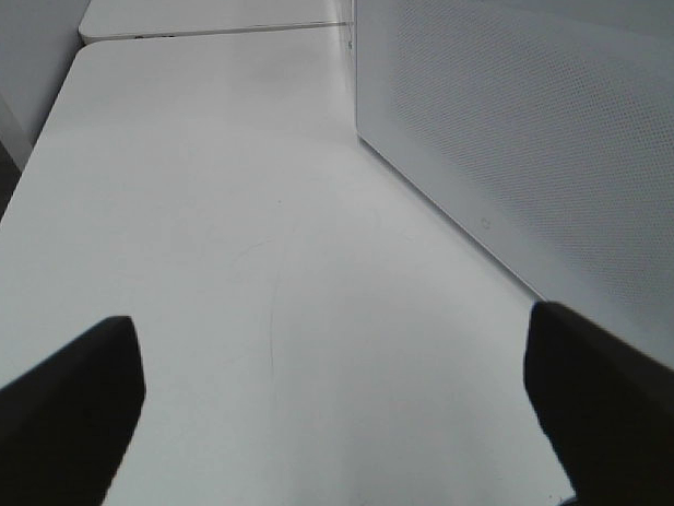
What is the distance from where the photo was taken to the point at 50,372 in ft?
0.307

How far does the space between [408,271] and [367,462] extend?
155 millimetres

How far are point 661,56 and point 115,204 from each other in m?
0.446

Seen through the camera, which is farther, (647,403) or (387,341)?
(387,341)

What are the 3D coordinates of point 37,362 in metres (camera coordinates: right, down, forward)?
(-0.223, 0.081, 0.409)

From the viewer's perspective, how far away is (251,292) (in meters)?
0.439

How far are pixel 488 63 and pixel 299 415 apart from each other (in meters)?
0.266

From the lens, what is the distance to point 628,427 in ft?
0.286

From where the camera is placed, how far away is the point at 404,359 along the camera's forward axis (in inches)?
15.62

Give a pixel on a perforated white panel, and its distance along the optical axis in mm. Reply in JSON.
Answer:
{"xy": [534, 132], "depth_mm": 342}

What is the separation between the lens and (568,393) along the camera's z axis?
0.347 feet

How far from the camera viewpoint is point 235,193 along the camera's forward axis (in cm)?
51.1

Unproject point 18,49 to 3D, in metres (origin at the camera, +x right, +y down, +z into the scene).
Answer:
(-0.339, -0.216, 0.568)

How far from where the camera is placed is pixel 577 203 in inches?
13.32

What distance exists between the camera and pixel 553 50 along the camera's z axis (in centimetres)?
30.2

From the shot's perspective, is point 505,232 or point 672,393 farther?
point 505,232

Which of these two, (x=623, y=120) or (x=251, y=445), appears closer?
(x=623, y=120)

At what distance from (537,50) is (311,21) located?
1.512 ft
